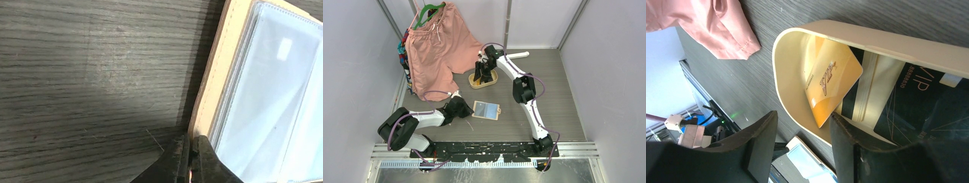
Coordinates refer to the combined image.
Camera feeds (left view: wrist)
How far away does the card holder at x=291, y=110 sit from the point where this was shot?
6.8 inches

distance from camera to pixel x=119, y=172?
5.4 inches

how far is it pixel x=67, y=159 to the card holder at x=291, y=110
4.7 inches

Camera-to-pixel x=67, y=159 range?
4.9 inches

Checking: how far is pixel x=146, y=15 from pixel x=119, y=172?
2.6 inches

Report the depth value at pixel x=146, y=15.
5.0 inches

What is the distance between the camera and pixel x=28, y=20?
4.2 inches

